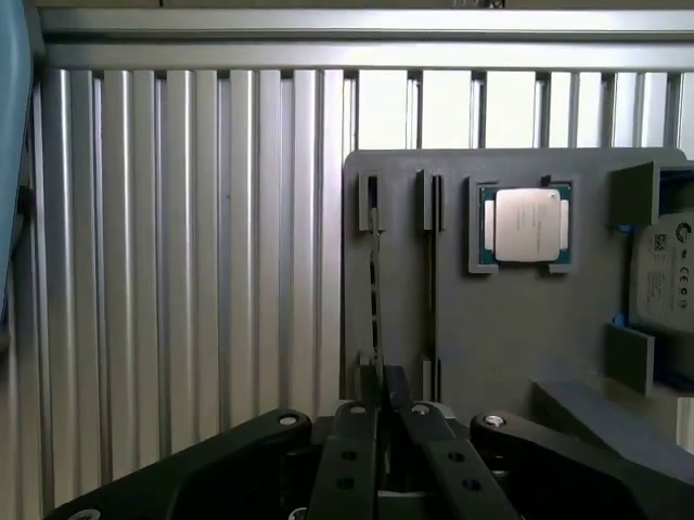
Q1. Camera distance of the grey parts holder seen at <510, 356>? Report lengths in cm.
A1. 26.6

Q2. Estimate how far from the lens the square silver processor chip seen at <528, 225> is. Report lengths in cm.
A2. 24.7

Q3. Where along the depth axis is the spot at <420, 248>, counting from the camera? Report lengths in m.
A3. 0.265

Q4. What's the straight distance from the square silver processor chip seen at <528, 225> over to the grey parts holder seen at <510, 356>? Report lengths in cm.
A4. 8.3

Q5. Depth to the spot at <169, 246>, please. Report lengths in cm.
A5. 27.4

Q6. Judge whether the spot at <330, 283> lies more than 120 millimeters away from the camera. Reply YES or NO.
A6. YES

